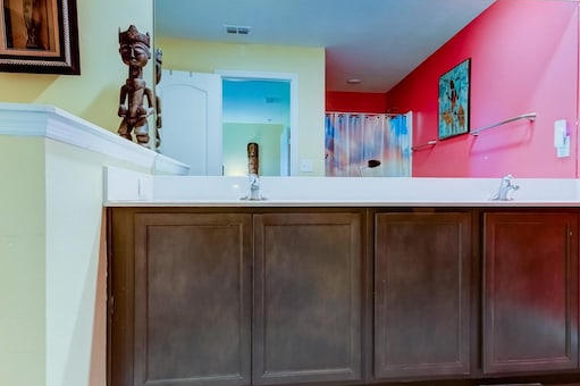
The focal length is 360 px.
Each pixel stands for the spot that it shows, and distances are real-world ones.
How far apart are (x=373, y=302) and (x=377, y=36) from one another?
4.75 feet

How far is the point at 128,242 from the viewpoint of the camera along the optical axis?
4.35 ft

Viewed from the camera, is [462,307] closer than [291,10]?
Yes

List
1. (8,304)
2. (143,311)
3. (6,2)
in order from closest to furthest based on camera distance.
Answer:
1. (8,304)
2. (143,311)
3. (6,2)

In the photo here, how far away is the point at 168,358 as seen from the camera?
1340mm

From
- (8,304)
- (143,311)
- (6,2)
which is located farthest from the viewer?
(6,2)

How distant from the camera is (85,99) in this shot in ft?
5.98

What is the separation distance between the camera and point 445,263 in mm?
1453

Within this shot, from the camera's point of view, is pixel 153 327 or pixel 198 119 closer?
pixel 153 327

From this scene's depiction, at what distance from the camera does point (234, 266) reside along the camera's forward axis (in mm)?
1373

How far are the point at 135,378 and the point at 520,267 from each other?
1.58 metres

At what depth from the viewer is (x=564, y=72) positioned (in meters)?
2.03

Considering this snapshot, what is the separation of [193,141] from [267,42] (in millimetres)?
662

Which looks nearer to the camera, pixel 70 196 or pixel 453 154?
pixel 70 196

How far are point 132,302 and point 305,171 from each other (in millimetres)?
1039

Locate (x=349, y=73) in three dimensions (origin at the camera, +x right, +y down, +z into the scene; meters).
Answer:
(0.33, -0.67, 2.01)

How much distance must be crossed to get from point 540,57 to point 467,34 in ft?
1.53

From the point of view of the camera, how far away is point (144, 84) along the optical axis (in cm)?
173

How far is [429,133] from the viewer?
2063 mm

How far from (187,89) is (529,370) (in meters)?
2.06

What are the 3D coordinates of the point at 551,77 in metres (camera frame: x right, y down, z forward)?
(1.52, -0.67, 2.05)

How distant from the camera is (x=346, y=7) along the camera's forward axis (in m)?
1.96

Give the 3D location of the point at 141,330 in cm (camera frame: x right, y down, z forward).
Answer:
(-54, 50, 133)
